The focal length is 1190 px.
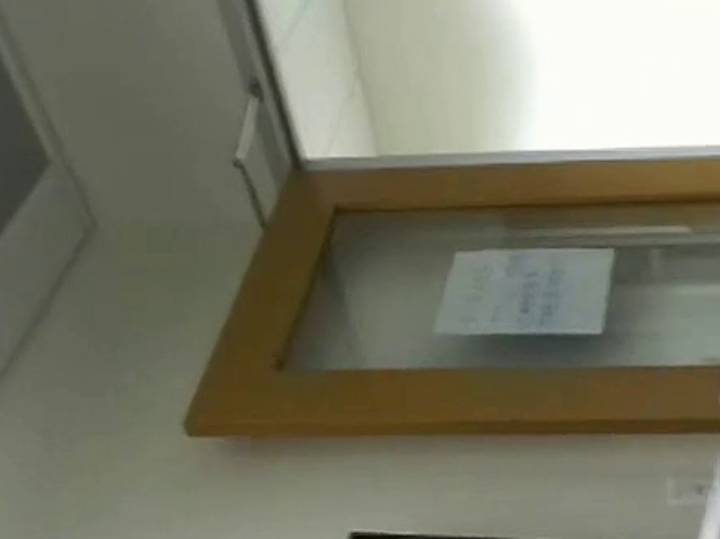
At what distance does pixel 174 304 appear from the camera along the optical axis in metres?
3.058

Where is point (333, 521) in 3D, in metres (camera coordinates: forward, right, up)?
(2.260, -0.049, -0.476)

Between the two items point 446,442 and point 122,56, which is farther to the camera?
point 122,56

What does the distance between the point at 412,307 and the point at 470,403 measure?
52.2cm

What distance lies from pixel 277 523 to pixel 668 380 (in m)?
0.793

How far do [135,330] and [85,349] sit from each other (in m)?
0.121

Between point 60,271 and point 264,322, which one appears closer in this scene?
point 264,322

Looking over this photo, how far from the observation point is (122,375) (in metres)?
2.828

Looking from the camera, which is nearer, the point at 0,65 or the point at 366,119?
the point at 0,65

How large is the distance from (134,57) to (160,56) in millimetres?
63

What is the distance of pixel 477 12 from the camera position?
3809 millimetres

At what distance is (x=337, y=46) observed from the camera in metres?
3.823

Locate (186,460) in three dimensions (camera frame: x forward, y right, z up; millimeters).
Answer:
(2529, -349, -395)

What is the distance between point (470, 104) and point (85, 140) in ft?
3.887

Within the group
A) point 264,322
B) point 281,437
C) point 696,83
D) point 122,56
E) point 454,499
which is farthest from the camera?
point 696,83

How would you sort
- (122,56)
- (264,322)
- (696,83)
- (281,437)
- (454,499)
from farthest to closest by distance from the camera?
(696,83)
(122,56)
(264,322)
(281,437)
(454,499)

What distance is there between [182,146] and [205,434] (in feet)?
3.338

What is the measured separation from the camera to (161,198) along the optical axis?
3382mm

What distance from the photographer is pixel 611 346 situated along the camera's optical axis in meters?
2.527

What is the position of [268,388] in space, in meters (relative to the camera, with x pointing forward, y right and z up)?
(2.620, -0.189, -0.258)

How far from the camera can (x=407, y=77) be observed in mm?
3865

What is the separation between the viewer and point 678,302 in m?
2.611

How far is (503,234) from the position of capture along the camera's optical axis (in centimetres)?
305.7
